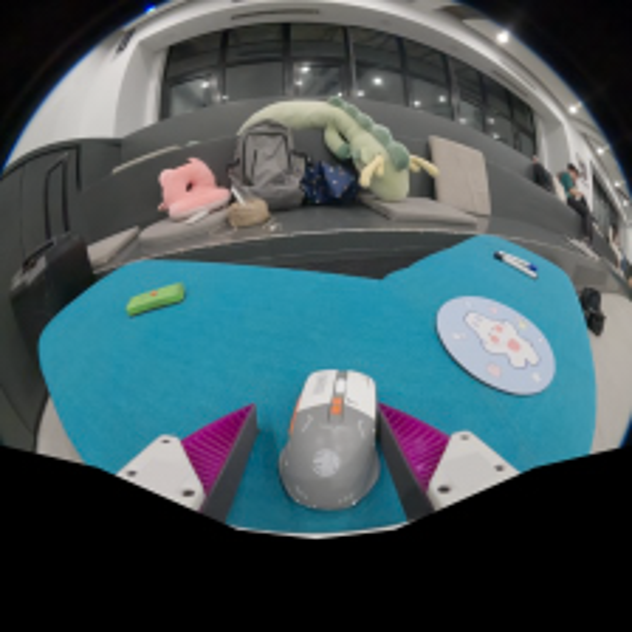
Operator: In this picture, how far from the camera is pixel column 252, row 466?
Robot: 0.158 m
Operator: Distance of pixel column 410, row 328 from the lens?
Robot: 0.297 m
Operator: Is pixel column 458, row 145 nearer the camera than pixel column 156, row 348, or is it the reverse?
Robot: pixel column 156, row 348
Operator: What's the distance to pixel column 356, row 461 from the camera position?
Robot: 0.114 m
